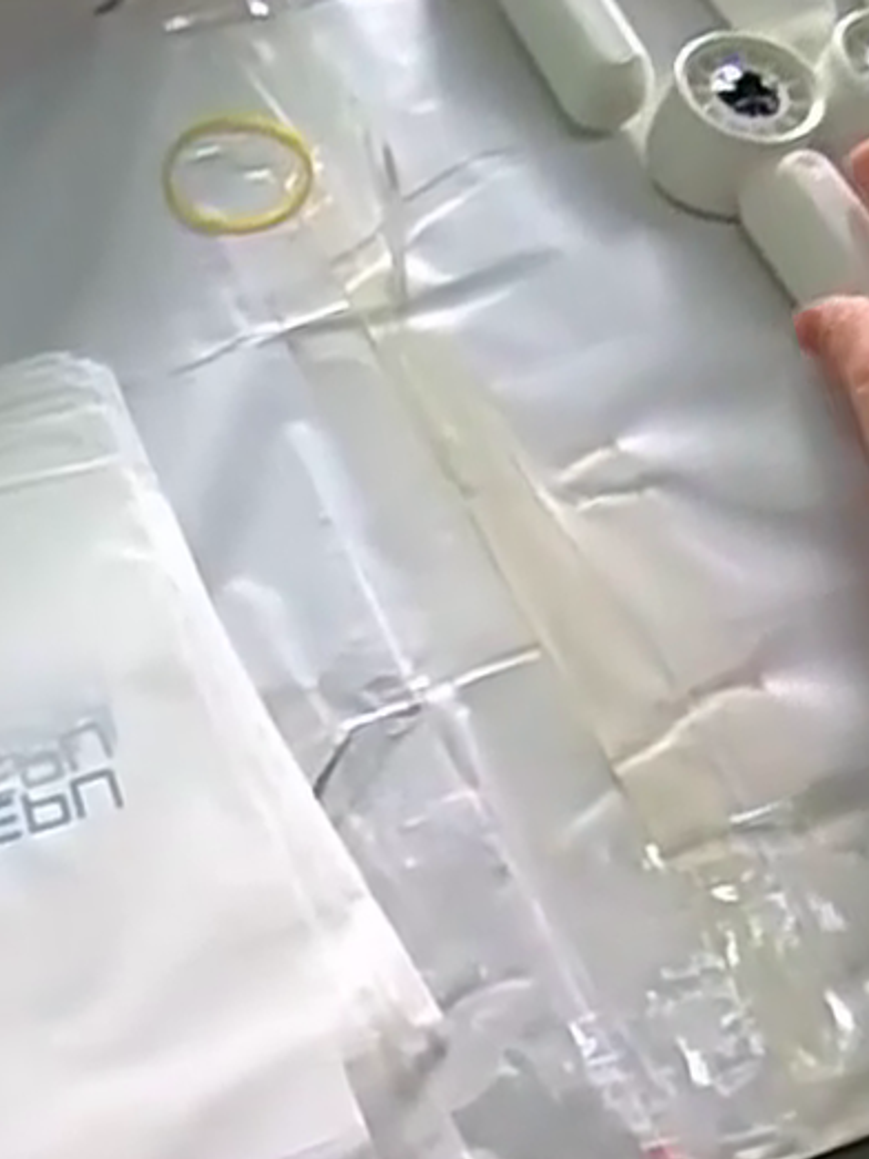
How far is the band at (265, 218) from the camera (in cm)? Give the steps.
Edge pixels: (160, 175), (316, 175)
Physical size ≈ 4.8 cm
Size in the image = 316 - 160 = 156 px
Focal length ≈ 1670 px
Depth = focal length * physical size / size in the image = 1670 * 4.8 / 156 = 51.4 cm
